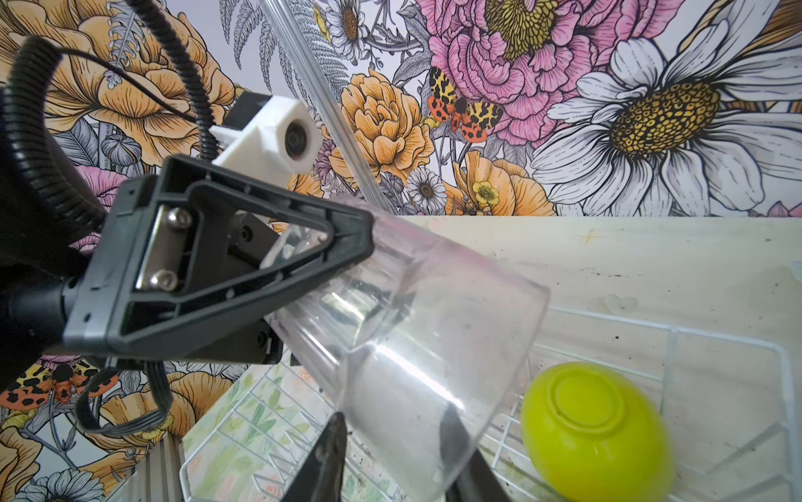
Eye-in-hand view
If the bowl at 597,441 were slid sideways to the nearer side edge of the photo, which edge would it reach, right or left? Right.
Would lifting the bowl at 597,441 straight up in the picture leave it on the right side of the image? Yes.
